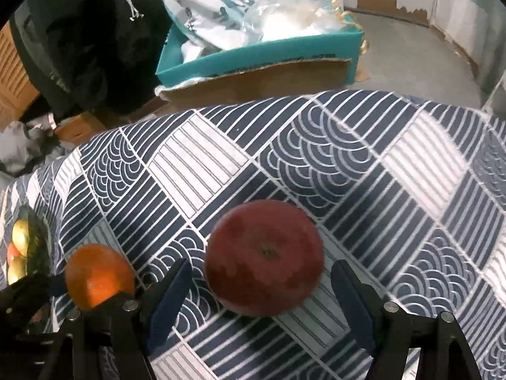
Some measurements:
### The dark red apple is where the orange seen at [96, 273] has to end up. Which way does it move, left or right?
right

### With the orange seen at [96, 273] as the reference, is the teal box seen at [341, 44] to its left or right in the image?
right

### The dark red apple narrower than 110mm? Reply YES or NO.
YES

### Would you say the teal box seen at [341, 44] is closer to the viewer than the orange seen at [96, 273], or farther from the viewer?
farther

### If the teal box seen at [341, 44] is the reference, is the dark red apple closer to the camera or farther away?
closer

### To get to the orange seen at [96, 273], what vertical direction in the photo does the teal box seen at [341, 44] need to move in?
down

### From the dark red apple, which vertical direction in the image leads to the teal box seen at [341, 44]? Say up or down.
up

